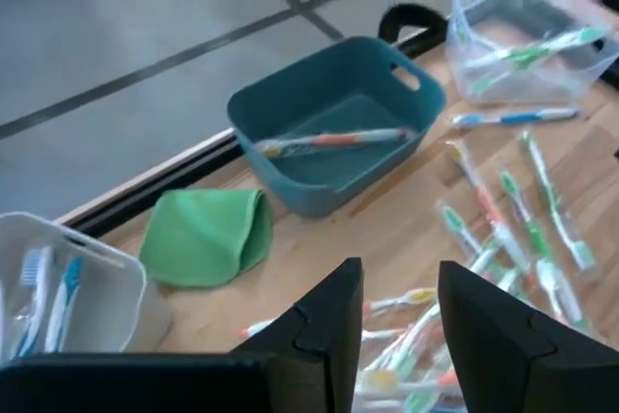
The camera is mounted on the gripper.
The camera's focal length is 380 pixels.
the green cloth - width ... 11.4 centimeters
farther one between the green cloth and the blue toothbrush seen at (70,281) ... the green cloth
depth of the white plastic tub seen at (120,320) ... 31.7 centimeters
